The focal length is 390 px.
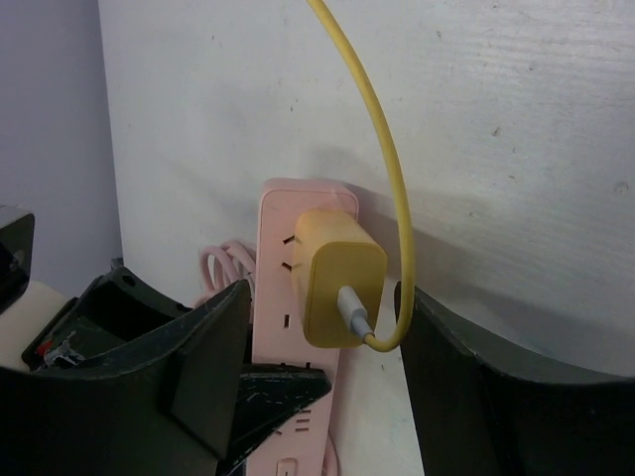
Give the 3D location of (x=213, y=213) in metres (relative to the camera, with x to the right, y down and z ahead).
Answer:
(-0.090, -0.025, 0.315)

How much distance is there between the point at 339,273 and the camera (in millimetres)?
136

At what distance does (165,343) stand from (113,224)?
575 millimetres

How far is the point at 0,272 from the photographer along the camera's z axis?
0.16 meters

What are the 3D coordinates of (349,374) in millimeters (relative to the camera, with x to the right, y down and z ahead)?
(14, 74, 223)

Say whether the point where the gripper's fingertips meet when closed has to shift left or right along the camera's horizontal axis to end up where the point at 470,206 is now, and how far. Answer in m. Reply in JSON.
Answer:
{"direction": "right", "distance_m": 0.057}

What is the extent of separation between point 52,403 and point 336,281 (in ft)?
0.32

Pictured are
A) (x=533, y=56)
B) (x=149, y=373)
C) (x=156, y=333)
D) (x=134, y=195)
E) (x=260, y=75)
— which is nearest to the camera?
(x=149, y=373)

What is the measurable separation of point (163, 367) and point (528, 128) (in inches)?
5.05

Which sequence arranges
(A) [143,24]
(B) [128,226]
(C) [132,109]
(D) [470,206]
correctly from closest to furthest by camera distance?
(D) [470,206] → (A) [143,24] → (C) [132,109] → (B) [128,226]

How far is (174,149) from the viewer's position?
1.162 ft

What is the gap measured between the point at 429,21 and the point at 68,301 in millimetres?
212

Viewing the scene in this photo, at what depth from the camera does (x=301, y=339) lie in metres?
0.19

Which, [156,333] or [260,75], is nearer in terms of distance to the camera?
[156,333]

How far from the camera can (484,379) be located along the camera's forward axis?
0.06 metres

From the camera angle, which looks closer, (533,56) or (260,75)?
(533,56)

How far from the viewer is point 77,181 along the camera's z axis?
0.53m

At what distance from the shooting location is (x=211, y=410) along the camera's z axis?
3.95 inches

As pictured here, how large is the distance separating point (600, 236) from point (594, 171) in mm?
20

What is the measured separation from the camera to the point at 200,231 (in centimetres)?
34.3

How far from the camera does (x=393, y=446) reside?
0.678ft

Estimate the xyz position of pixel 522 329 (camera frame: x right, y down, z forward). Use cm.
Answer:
(7.3, 3.2, 14.3)

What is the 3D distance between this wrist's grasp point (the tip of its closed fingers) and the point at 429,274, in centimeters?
5.1

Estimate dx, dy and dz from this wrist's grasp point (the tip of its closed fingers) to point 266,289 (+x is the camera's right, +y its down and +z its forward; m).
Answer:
(-0.025, 0.002, 0.028)

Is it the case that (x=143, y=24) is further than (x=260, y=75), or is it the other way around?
(x=143, y=24)

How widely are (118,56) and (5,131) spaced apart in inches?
6.96

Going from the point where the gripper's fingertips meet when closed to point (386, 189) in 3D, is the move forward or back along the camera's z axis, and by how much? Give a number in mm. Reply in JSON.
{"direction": "forward", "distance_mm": 29}
